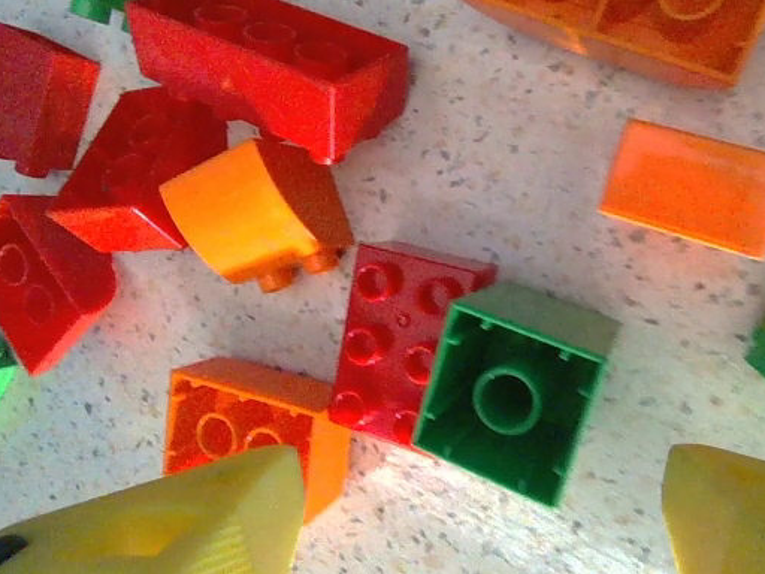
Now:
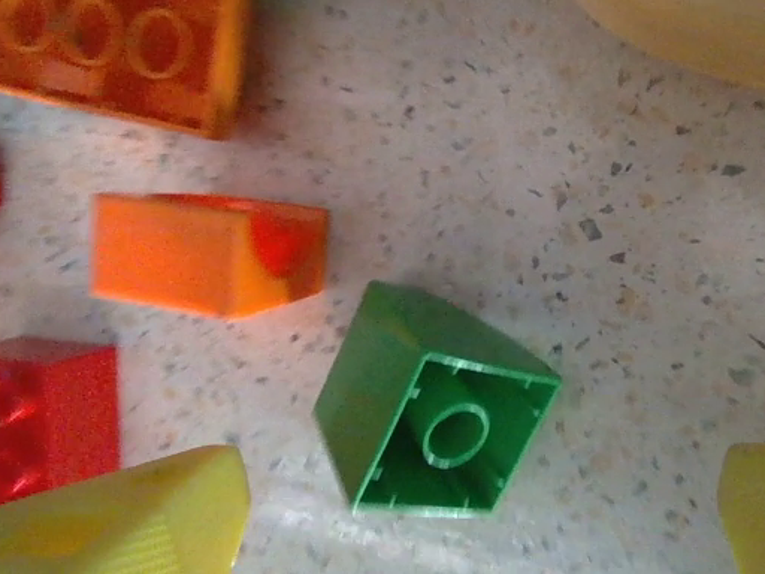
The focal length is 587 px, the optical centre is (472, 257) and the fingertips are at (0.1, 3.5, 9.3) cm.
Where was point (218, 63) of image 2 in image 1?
[764, 16]
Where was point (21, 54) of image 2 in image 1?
out of view
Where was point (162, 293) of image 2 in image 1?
[686, 223]
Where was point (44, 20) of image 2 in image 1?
out of view
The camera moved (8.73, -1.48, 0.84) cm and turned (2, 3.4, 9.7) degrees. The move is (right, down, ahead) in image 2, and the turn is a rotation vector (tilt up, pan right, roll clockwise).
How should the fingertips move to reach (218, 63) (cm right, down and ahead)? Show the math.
Match in image 1: (764, 16)
Lens distortion: small
Without the rotation = (764, 16) rotated by (-2, -3.4, -9.7) degrees = (677, 4)
Disparity in x = 677 - 218 = 459 px
Pixels from centre = 677 - 472 = 205 px
Depth = (focal length * move right - pixels from centre * move ahead) / disparity = (587 * 8.73 - 205 * 0.84) / 459 = (5124.51 - 172.2) / 459 = 4952.31 / 459 = 10.8 cm
Right of the camera = (x - centre x) * depth / focal length = (218 - 472) * 10.8 / 587 = -4.7 cm
Down from the camera = (y - centre y) * depth / focal length = (63 - 257) * 10.8 / 587 = -3.6 cm
Offset = (right, down, depth) - fingertips = (-4.7, -3.6, 10.8) - (0.1, 3.5, 9.3) = (-4.8, -7.1, 1.5) cm
Between the fingers? no
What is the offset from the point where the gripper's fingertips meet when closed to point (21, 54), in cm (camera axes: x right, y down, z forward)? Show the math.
Match in image 1: out of view, so can't triangulate
Depth ≈ 11.9 cm
Right of the camera ≈ -9.3 cm
Down from the camera ≈ -4.2 cm
Offset = (right, down, depth) - fingertips = (-9.3, -4.2, 11.9) - (0.1, 3.5, 9.3) = (-9.4, -7.7, 2.6) cm
Between the fingers? no
